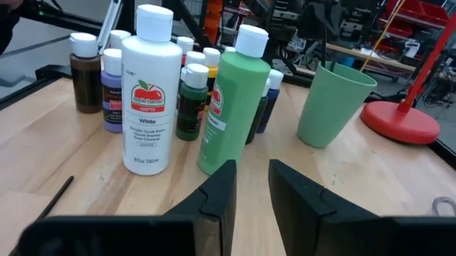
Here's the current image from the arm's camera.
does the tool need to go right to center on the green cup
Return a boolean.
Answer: True
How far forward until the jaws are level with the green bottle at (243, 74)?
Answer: About 11.0 cm.
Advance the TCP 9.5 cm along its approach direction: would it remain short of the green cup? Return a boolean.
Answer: True
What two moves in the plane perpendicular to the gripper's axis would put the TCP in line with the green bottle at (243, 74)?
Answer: Right: 0.2 cm / up: 3.0 cm.
